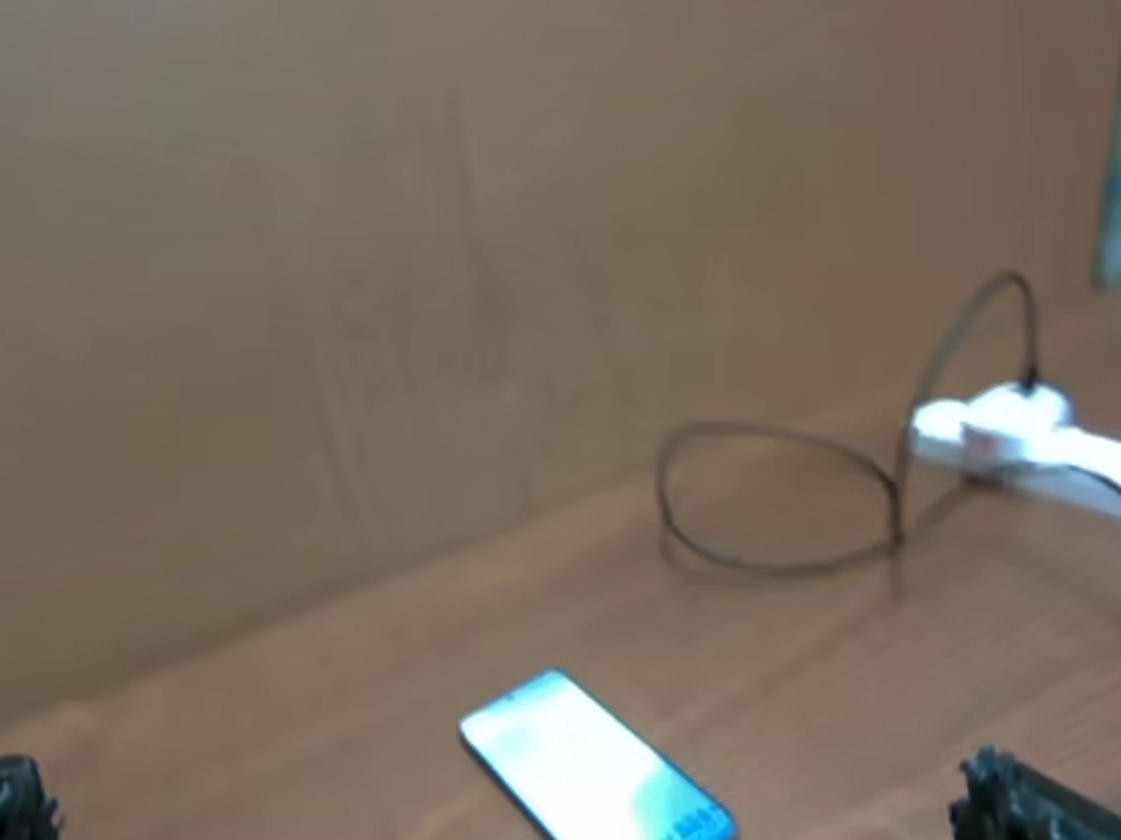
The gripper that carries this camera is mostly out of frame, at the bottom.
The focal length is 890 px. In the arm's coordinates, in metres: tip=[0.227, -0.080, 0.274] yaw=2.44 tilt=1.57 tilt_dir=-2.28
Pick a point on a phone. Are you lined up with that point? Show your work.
Phone: at (600, 789)
Spot straight below the gripper: below the picture
Error right in the picture ≈ 0.013 m
Error up in the picture ≈ 0.274 m
Picture right, in the arm's axes = (cos(yaw), sin(yaw)) = (cos(2.44), sin(2.44)) = (-0.764, 0.645)
Picture up, in the arm's axes = (-sin(yaw), cos(yaw)) = (-0.645, -0.764)
Move = error right · picture right + error up · picture up = 0.013 · (-0.764, 0.645) + 0.274 · (-0.645, -0.764) = (-0.187, -0.201) m
New position = tip + move = (0.227, -0.080) + (-0.187, -0.201) = (0.040, -0.281) m
Length of the move = √((-0.187)² + (-0.201)²) = 0.275 m
Lined up (within 0.02 m)? 0.275 ≥ 0.02, so no
